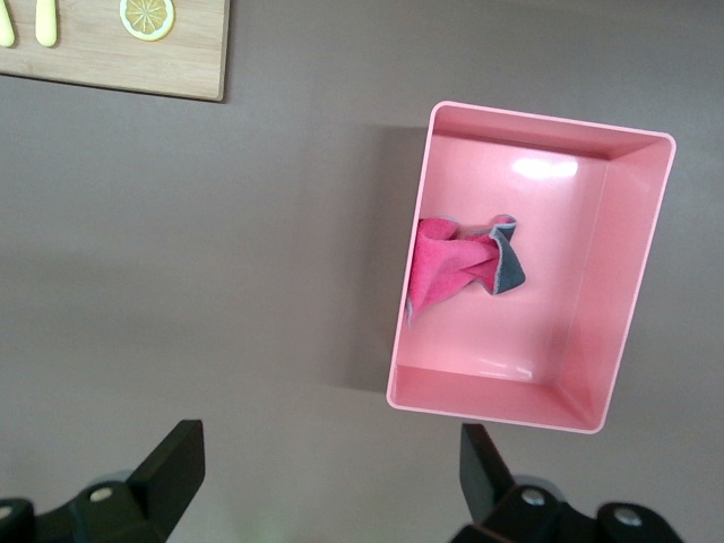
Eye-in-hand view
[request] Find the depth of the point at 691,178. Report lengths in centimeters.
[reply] 52.2cm.
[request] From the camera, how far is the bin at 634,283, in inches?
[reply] 17.8in.
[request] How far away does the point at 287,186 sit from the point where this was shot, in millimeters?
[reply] 533mm.
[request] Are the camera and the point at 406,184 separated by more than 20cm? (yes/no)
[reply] Yes.
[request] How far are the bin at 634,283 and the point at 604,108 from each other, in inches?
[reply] 8.4in.
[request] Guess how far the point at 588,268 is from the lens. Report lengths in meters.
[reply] 0.538m.
